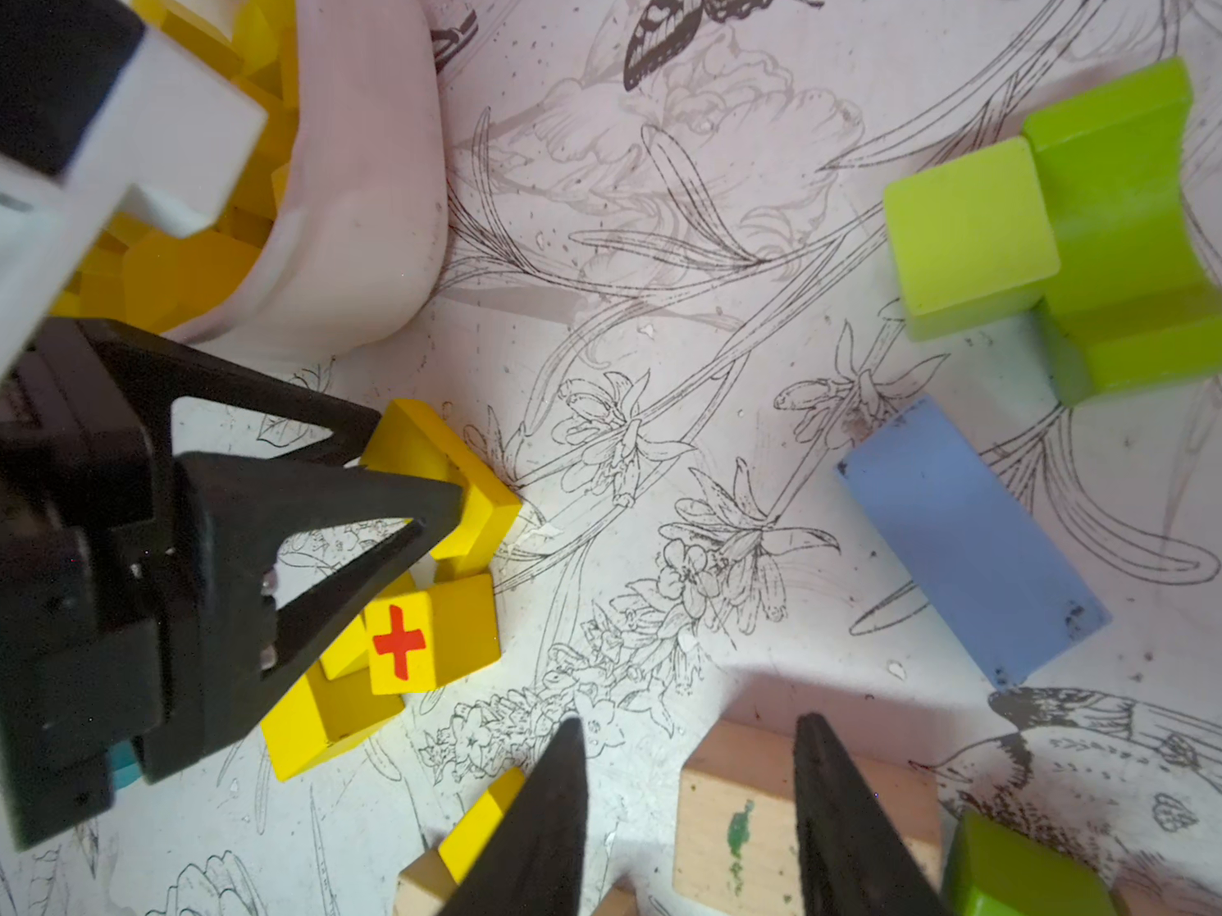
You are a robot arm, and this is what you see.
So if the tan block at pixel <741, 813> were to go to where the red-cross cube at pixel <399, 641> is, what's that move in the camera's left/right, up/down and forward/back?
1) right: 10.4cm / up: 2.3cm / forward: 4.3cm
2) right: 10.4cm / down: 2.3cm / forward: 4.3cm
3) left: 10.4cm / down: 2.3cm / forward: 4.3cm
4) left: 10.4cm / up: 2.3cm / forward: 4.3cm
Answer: 4) left: 10.4cm / up: 2.3cm / forward: 4.3cm
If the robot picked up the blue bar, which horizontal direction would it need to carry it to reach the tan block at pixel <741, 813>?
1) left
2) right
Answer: 1) left
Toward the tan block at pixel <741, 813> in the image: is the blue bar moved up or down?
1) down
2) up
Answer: 1) down
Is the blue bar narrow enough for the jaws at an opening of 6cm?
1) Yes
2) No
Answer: 1) Yes
